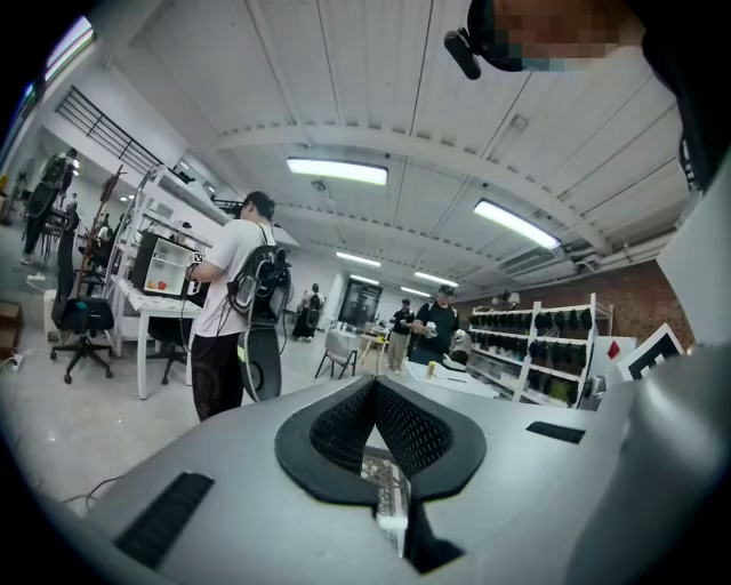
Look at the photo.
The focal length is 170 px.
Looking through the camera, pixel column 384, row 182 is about 1.6 metres away.
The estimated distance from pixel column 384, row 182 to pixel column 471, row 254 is 2.5 metres.
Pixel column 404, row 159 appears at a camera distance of 1.6 metres.
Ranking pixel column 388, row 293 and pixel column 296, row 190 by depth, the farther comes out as pixel column 388, row 293.
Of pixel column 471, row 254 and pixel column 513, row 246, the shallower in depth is pixel column 513, row 246.
